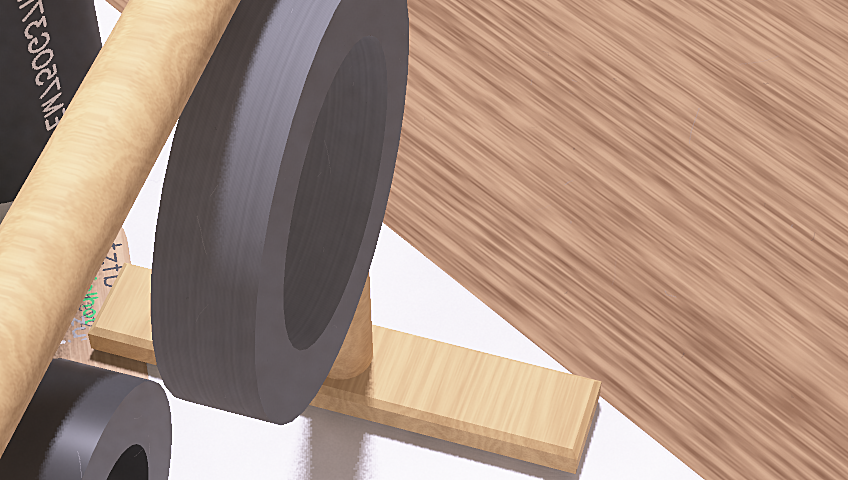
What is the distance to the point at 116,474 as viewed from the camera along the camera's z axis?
39.5 cm

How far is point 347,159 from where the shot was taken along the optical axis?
1.658ft

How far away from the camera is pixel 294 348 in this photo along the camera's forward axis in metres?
0.46

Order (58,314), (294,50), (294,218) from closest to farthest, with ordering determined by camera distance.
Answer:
(58,314) → (294,50) → (294,218)

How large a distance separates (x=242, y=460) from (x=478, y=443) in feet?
0.24

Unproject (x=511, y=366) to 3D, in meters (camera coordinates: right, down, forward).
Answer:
(0.027, 0.039, 0.618)

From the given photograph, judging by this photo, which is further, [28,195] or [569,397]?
[569,397]

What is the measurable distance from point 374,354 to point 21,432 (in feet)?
0.88

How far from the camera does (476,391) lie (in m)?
0.61

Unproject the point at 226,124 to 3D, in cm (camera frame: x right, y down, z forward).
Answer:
(-4.1, -2.4, 41.6)

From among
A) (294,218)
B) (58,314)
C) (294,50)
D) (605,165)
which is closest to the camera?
(58,314)

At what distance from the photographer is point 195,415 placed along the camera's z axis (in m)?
0.62

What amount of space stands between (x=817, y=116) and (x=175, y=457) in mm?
1078

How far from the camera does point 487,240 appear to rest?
152.3 centimetres

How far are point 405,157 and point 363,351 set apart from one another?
0.97m

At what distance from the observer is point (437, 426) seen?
1.995 feet

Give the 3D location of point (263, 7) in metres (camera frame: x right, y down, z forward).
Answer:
(-0.035, -0.050, 0.428)

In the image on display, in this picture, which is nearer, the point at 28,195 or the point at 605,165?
the point at 28,195

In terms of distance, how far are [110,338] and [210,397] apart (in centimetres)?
18.6

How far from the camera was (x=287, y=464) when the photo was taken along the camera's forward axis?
0.61 meters

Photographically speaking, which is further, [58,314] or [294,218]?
[294,218]

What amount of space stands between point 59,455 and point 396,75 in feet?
0.57

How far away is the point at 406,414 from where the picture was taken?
60.9cm
